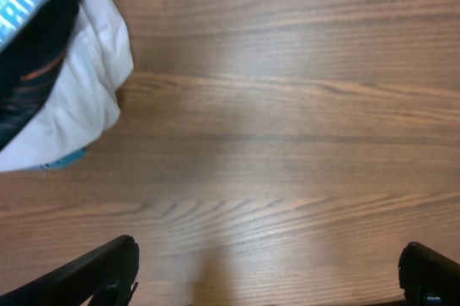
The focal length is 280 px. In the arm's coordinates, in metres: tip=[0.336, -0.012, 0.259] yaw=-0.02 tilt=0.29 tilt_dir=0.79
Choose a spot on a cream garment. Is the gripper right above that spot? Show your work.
Cream garment: pixel (79, 111)
Going straight down, the gripper lands at: (228, 128)
Gap right in the picture ≈ -0.144 m
Gap up in the picture ≈ 0.028 m
Picture right, in the arm's axes = (cos(yaw), sin(yaw)) = (cos(-0.02), sin(-0.02)) = (1.000, -0.020)
Picture up, in the arm's axes = (-sin(yaw), cos(yaw)) = (0.020, 1.000)
Move = gap right * picture right + gap up * picture up = -0.144 * (1.000, -0.020) + 0.028 * (0.020, 1.000) = (-0.143, 0.031) m
Goal = tip + move = (0.336, -0.012) + (-0.143, 0.031) = (0.193, 0.019) m
Distance to move = sqrt((-0.143)^2 + 0.031^2) = 0.146 m
Lined up (within 0.02 m)? 0.146 >= 0.02, so no
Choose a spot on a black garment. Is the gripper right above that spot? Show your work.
Black garment: pixel (30, 59)
Going straight down, the gripper lands at: (228, 128)
Gap right in the picture ≈ -0.154 m
Gap up in the picture ≈ 0.072 m
Picture right, in the arm's axes = (cos(yaw), sin(yaw)) = (cos(-0.02), sin(-0.02)) = (1.000, -0.020)
Picture up, in the arm's axes = (-sin(yaw), cos(yaw)) = (0.020, 1.000)
Move = gap right * picture right + gap up * picture up = -0.154 * (1.000, -0.020) + 0.072 * (0.020, 1.000) = (-0.153, 0.075) m
Goal = tip + move = (0.336, -0.012) + (-0.153, 0.075) = (0.183, 0.063) m
Distance to move = sqrt((-0.153)^2 + 0.075^2) = 0.170 m
Lined up (within 0.02 m)? 0.170 >= 0.02, so no
